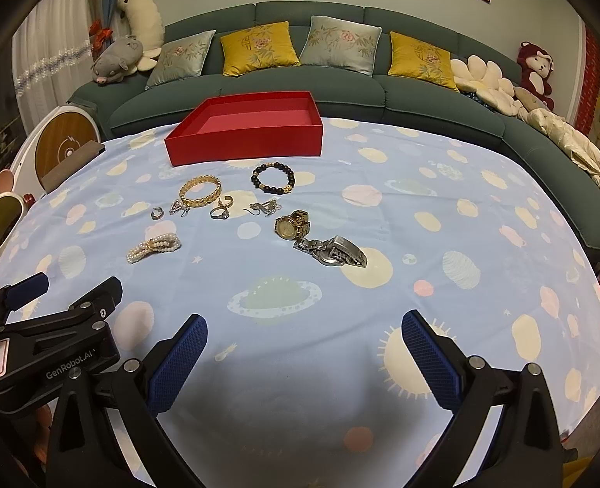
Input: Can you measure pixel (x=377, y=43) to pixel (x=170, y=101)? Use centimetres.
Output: 118.8 cm
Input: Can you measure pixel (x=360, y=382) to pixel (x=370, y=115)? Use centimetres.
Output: 100.9 cm
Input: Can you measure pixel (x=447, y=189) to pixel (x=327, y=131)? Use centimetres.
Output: 23.9 cm
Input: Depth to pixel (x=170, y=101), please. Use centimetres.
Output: 85.6 cm
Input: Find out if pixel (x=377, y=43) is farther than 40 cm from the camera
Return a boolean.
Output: true
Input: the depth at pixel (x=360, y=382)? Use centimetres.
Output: 14.1 cm
